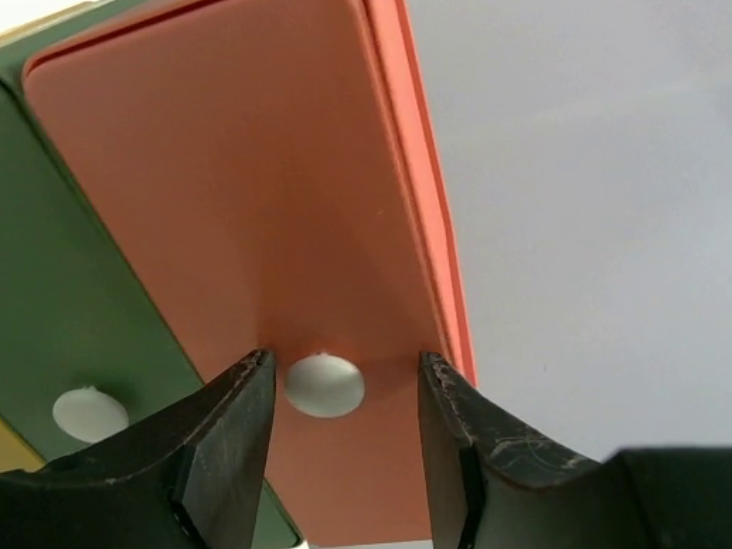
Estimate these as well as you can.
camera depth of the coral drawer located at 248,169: 0.12 meters
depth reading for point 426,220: 0.13 meters
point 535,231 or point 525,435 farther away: Point 535,231
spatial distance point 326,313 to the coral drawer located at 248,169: 0.04 meters
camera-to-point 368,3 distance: 0.10 meters
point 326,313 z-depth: 0.14 meters
